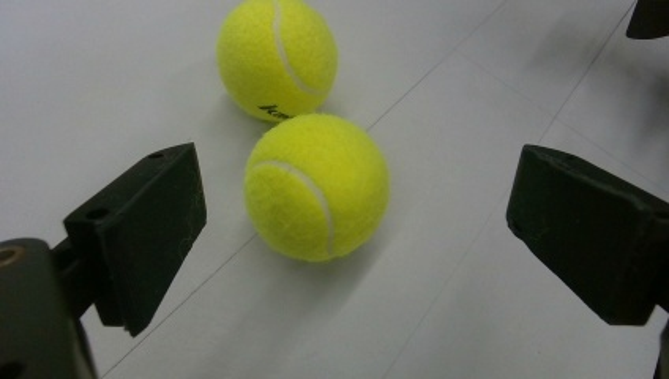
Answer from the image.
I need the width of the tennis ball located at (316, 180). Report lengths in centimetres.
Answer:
6 cm
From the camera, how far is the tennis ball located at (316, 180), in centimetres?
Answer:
13 cm
